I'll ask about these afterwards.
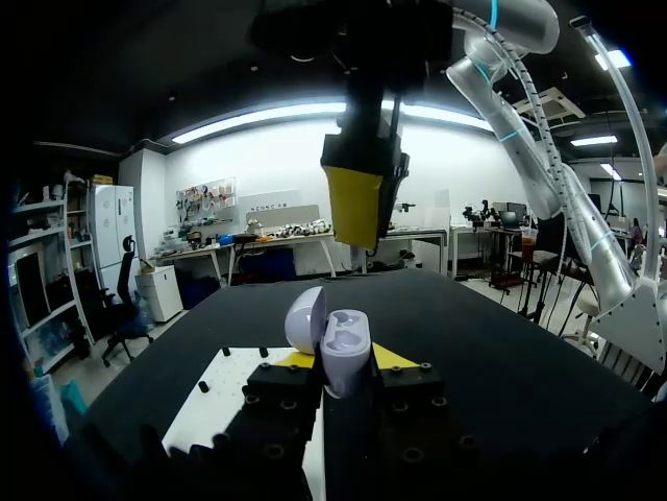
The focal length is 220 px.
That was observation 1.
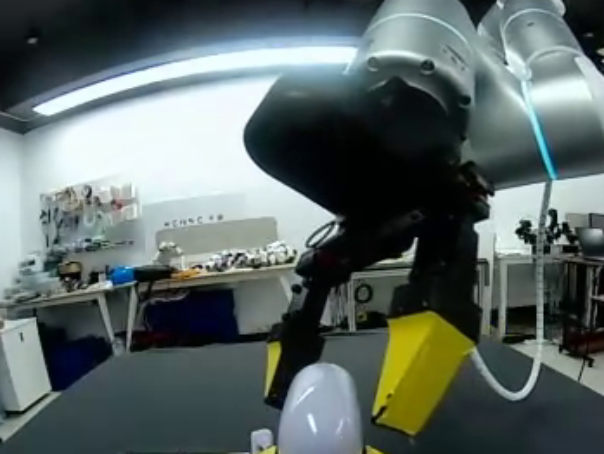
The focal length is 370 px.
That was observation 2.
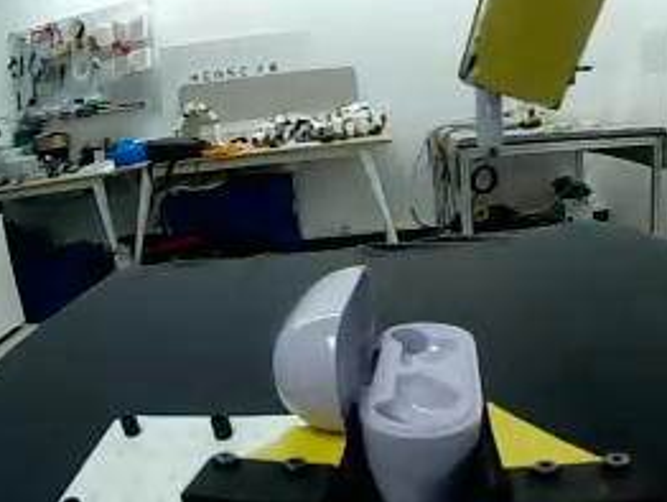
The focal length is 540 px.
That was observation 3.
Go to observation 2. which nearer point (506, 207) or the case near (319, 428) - The case near (319, 428)
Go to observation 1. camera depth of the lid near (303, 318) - 0.099 m
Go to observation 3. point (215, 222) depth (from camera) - 2.808 m
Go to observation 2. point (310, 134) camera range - 0.170 m
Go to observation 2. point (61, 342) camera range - 2.603 m
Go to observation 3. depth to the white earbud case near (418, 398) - 0.106 m
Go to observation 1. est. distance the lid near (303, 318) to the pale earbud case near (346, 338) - 0.024 m
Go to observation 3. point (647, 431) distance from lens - 0.243 m
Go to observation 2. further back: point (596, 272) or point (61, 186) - Point (61, 186)
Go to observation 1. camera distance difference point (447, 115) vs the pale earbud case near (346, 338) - 2.415 m
